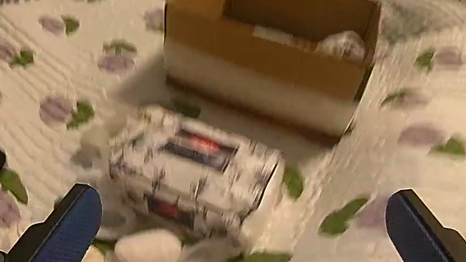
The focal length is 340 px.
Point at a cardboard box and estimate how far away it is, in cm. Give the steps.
Location: (302, 89)
Endpoints: (165, 12), (368, 77)
Size in pixels = √((368 - 165)² + (77 - 12)²) = 213 px
Actual size ≈ 21.1 cm
Depth = focal length × actual size / size in pixels = 340 × 21.1 / 213 = 33.7 cm
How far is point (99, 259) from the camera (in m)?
0.21
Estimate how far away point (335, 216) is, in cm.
24.0
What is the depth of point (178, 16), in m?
0.34
